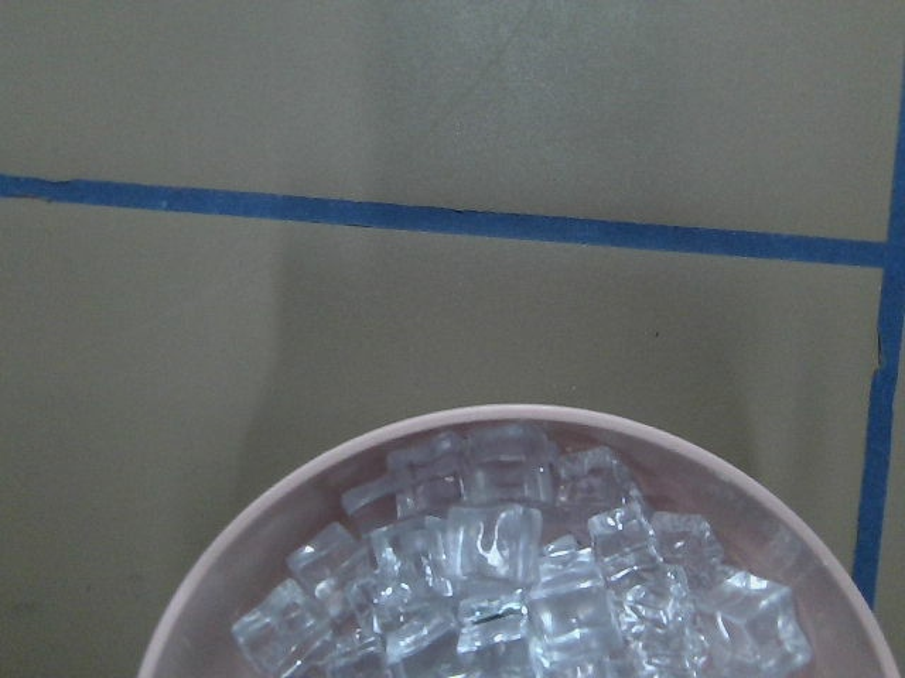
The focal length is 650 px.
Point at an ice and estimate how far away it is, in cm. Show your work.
Position in the image: (491, 540)
Edges: (447, 546), (538, 543)
Span in the image = sqrt((538 - 447)**2 + (546 - 543)**2) = 91 px
Physical span ~ 2.8 cm
Distance = focal length * physical span / span in the image = 650 * 2.8 / 91 = 20.0 cm
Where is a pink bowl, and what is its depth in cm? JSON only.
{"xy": [765, 537], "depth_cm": 17.9}
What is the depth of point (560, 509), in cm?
20.4
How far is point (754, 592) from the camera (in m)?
0.198
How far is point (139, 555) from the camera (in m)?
0.267
